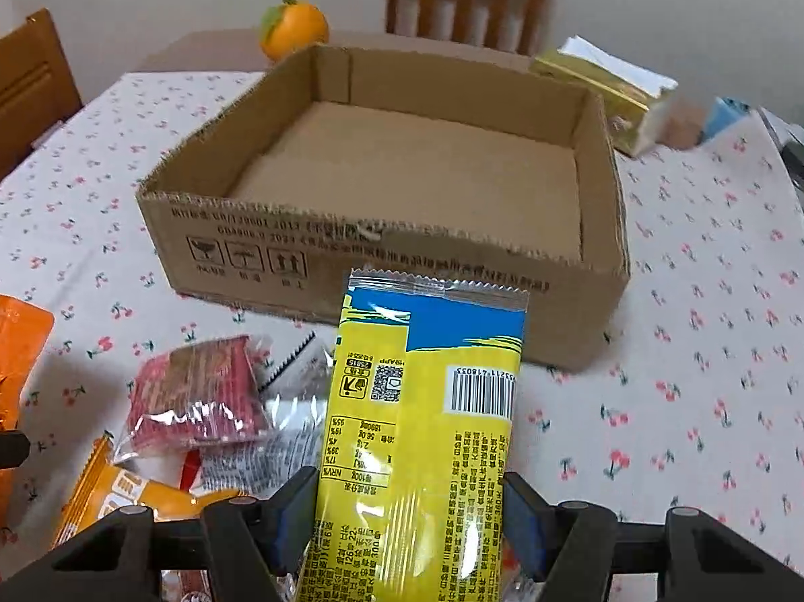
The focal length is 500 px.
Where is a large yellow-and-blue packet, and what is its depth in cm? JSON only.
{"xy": [407, 539], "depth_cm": 12.9}
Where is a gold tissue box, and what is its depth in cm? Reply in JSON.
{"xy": [638, 117], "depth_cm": 39.0}
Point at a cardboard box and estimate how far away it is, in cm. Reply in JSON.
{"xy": [418, 162], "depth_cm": 36.4}
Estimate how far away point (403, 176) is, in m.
0.351
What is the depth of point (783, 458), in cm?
24.9
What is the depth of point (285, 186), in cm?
33.0
